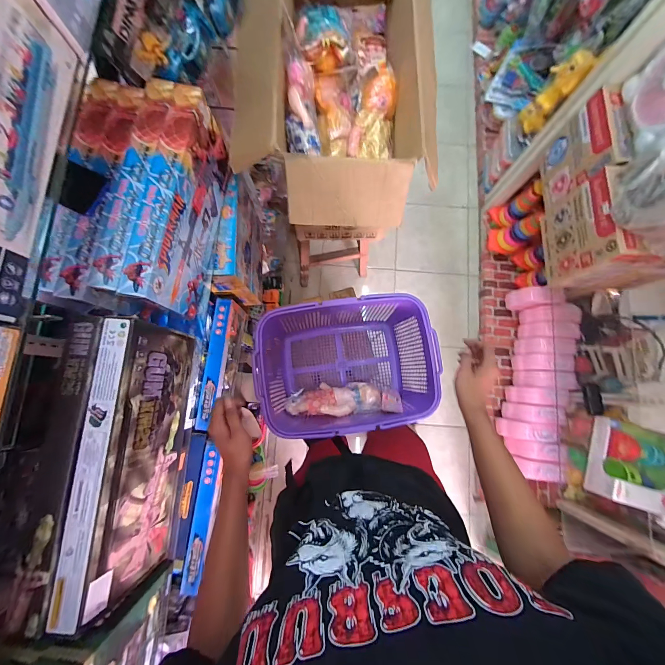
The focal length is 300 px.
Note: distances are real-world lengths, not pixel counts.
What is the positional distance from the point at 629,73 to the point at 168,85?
1212 millimetres

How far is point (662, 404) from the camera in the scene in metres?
1.204

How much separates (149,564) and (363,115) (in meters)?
1.034

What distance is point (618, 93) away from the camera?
2.922ft

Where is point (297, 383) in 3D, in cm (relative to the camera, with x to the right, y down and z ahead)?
(-9.9, 14.5, 85.9)

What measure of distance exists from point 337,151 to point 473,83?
1.618 meters

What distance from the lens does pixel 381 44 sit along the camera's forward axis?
72.5 cm

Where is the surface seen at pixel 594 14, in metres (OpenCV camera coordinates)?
(0.943, -1.146, 1.095)

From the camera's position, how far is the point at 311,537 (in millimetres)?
370

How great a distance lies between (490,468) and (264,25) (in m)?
1.043

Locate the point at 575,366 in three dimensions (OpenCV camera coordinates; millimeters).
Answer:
(1033, 143, 1293)

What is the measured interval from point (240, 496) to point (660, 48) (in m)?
1.470

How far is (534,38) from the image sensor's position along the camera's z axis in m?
1.395

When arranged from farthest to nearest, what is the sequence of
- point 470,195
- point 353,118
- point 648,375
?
point 470,195, point 648,375, point 353,118

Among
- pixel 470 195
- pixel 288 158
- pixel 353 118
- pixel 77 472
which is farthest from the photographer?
pixel 470 195

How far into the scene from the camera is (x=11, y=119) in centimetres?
26.6

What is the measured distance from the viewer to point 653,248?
0.792 meters

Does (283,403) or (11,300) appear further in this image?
(283,403)

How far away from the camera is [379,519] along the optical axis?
38.2 centimetres

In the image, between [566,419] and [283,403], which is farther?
[566,419]

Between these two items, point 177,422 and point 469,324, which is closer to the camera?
point 177,422

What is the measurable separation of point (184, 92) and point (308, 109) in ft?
0.852

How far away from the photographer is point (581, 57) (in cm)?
103.9
